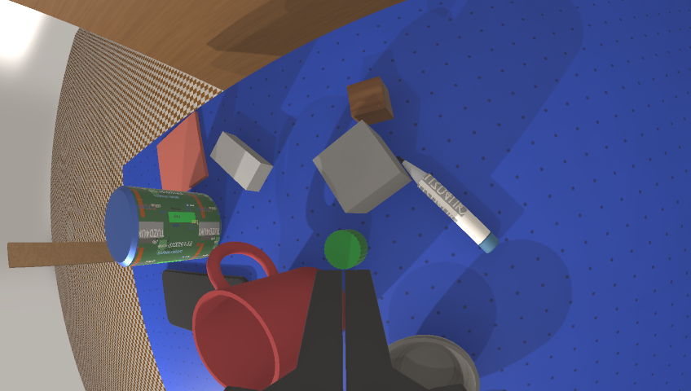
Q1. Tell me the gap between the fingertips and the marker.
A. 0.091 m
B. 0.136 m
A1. B. 0.136 m

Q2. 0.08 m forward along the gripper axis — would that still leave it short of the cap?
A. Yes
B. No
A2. A. Yes

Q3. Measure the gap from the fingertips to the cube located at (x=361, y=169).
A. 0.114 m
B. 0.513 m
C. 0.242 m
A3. A. 0.114 m

